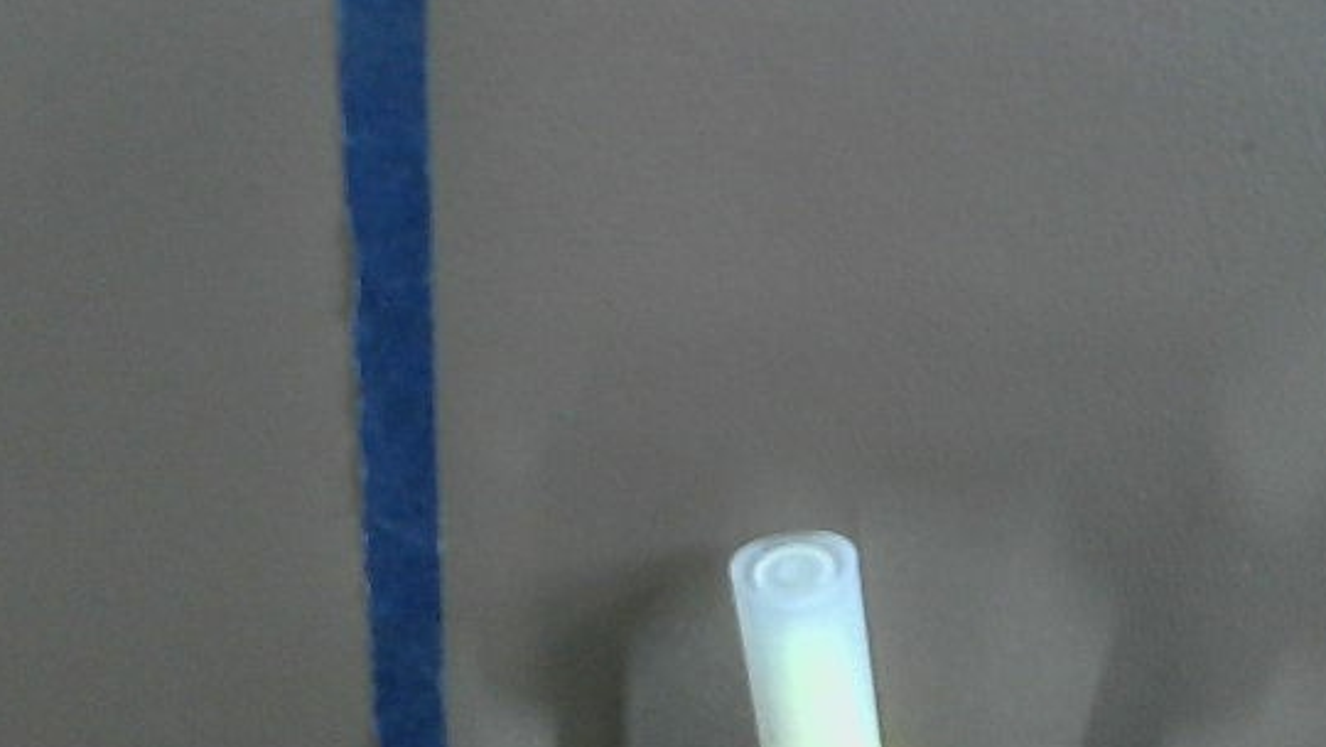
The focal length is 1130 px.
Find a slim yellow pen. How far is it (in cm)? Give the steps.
Location: (796, 581)
Endpoints: (757, 718), (876, 702)
Size in pixels = √((876 - 757)² + (718 - 702)²) = 120 px
True size ≈ 1.5 cm
Distance from the camera = focal length · true size / size in pixels = 1130 · 1.5 / 120 = 14.1 cm
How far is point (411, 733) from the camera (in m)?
0.156
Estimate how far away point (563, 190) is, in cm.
13.1
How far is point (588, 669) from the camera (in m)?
0.152
